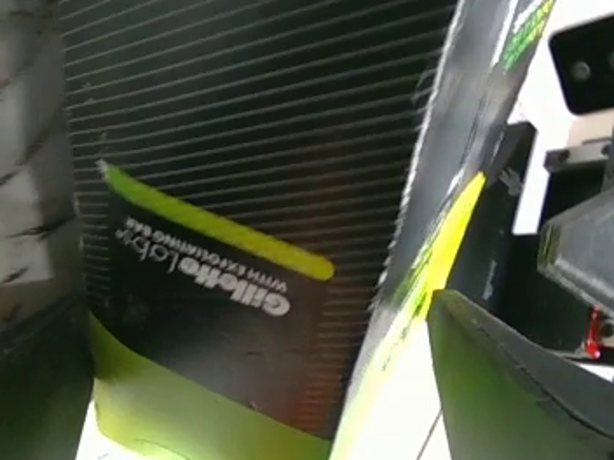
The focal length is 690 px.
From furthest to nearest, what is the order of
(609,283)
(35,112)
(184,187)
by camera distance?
(609,283), (35,112), (184,187)

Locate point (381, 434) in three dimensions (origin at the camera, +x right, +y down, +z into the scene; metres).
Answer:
(0.042, 0.115, 0.387)

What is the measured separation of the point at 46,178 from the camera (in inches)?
5.22

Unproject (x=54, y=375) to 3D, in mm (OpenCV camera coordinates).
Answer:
(-44, 26, 119)

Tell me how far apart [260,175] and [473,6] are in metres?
0.036

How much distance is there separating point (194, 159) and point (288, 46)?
2.4 cm

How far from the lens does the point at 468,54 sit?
8.9 centimetres

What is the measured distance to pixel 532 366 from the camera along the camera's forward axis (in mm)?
100

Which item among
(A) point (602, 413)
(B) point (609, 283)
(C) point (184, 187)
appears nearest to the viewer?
(A) point (602, 413)

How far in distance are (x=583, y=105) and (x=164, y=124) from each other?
0.261m

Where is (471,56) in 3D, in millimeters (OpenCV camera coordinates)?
(22, -23, 91)

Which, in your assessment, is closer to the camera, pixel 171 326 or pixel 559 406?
pixel 559 406

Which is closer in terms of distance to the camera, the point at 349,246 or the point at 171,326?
the point at 349,246

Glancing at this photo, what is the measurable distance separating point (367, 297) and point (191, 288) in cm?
3.1

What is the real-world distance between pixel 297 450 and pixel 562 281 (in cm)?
9.7

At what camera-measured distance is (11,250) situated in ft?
0.427

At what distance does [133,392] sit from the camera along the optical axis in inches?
5.23

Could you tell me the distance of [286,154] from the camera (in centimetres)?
9.4

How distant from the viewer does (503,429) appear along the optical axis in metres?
0.101

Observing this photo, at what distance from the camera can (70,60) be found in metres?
0.105

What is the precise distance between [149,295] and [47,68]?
0.155 ft

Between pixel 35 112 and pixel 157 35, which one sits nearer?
pixel 157 35

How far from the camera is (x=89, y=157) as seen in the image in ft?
0.365
